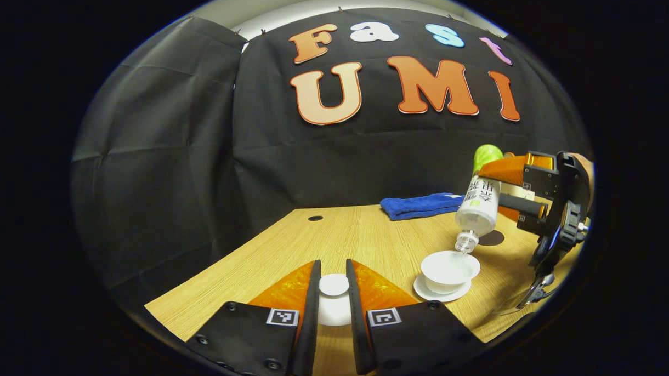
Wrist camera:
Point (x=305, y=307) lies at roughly 7.3 cm from the camera.
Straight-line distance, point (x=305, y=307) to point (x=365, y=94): 73.6 cm.
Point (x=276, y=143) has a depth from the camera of 71.1 cm.
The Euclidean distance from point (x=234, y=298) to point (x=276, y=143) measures 67.5 cm.
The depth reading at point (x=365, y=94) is 59.8 cm.
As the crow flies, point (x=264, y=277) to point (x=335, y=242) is 21.1 cm.
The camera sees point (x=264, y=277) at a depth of 28.2 cm.
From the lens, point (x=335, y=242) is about 43.7 cm away.
